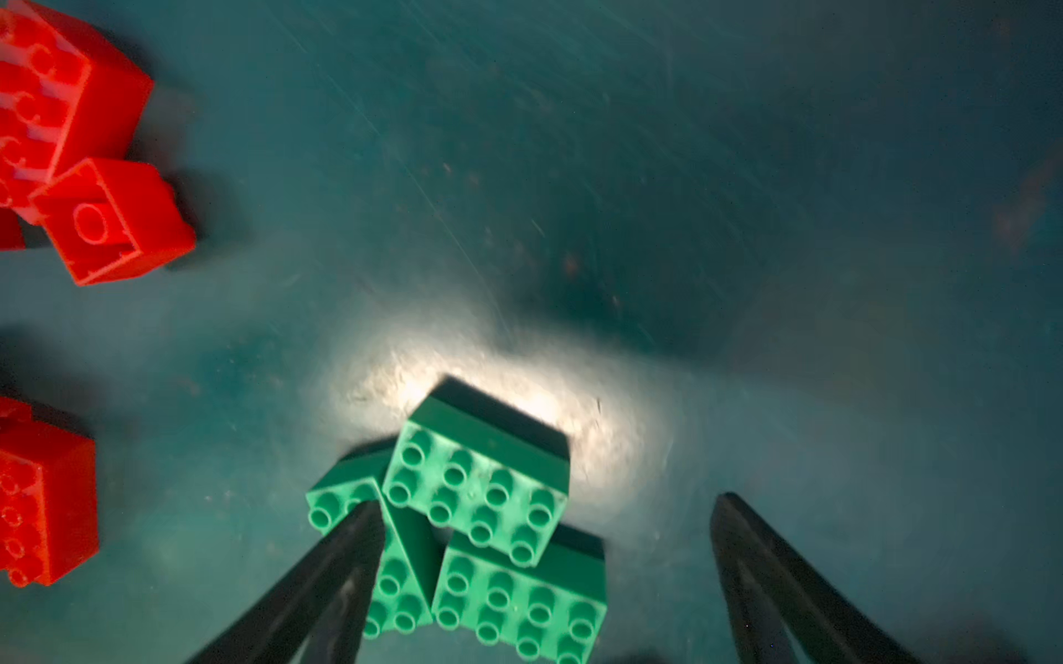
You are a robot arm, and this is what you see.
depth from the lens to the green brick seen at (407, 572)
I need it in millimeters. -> 149
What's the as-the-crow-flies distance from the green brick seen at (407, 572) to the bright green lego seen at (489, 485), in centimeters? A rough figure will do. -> 6
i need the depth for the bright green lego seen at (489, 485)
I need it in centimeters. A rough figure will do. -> 13
